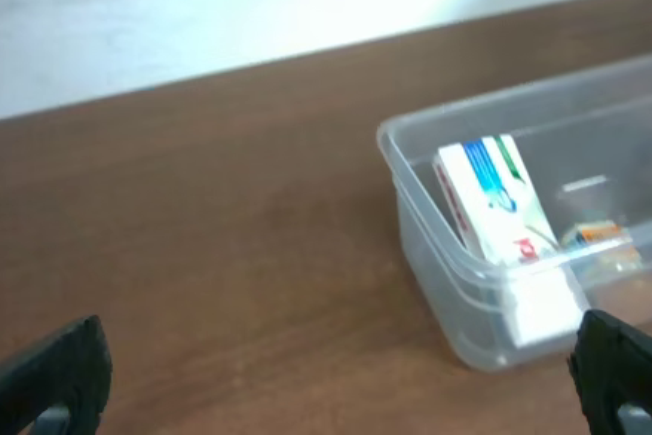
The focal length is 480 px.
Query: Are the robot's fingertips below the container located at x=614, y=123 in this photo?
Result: yes
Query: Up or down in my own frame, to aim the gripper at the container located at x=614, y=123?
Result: down
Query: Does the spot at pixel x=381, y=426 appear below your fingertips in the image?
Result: yes
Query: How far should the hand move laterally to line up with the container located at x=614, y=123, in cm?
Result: 19.5 to the right
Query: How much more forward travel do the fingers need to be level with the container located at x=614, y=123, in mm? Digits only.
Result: 258
